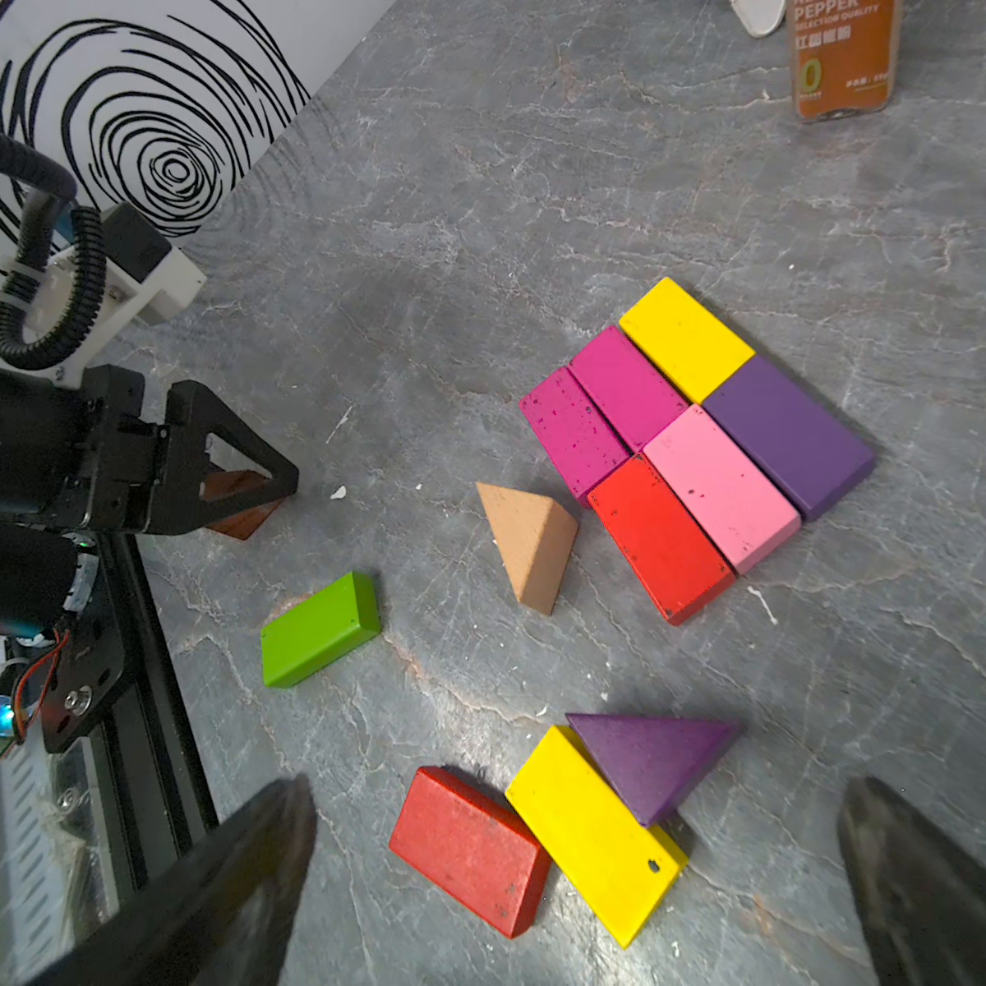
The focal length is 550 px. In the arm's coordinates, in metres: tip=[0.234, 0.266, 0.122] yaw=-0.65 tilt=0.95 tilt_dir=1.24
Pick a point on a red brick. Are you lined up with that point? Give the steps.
Red brick: at (470, 849)
Spot straight below the gripper: (695, 786)
Gap right in the picture ≈ -0.086 m
Gap up in the picture ≈ -0.021 m
Picture right, in the arm's axes = (cos(yaw), sin(yaw)) = (cos(-0.65), sin(-0.65)) = (0.796, -0.605)
Picture up, in the arm's axes = (-sin(yaw), cos(yaw)) = (0.605, 0.796)
Move = gap right × picture right + gap up × picture up = -0.086 × (0.796, -0.605) + (-0.021) × (0.605, 0.796) = (-0.081, 0.035) m
New position = tip + move = (0.234, 0.266) + (-0.081, 0.035) = (0.153, 0.301) m
Distance to move = √((-0.081)² + 0.035²) = 0.088 m
Lined up (within 0.02 m)? 0.088 ≥ 0.02, so no
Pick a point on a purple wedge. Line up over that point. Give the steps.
Purple wedge: at (648, 759)
Spot straight below the gripper: (695, 786)
Gap right in the picture ≈ -0.013 m
Gap up in the picture ≈ 0.008 m
Picture right, in the arm's axes = (cos(yaw), sin(yaw)) = (cos(-0.65), sin(-0.65)) = (0.796, -0.605)
Picture up, in the arm's axes = (-sin(yaw), cos(yaw)) = (0.605, 0.796)
Move = gap right × picture right + gap up × picture up = -0.013 × (0.796, -0.605) + 0.008 × (0.605, 0.796) = (-0.006, 0.014) m
New position = tip + move = (0.234, 0.266) + (-0.006, 0.014) = (0.228, 0.280) m
Distance to move = √((-0.006)² + 0.014²) = 0.015 m
Already lined up (within 0.02 m)? 0.015 < 0.02, so yes
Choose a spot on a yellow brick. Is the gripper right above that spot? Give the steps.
Yellow brick: at (593, 840)
Spot straight below the gripper: (695, 786)
Gap right in the picture ≈ -0.038 m
Gap up in the picture ≈ -0.016 m
Picture right, in the arm's axes = (cos(yaw), sin(yaw)) = (cos(-0.65), sin(-0.65)) = (0.796, -0.605)
Picture up, in the arm's axes = (-sin(yaw), cos(yaw)) = (0.605, 0.796)
Move = gap right × picture right + gap up × picture up = -0.038 × (0.796, -0.605) + (-0.016) × (0.605, 0.796) = (-0.040, 0.010) m
New position = tip + move = (0.234, 0.266) + (-0.040, 0.010) = (0.194, 0.276) m
Distance to move = √((-0.040)² + 0.010²) = 0.041 m
Lined up (within 0.02 m)? 0.041 ≥ 0.02, so no
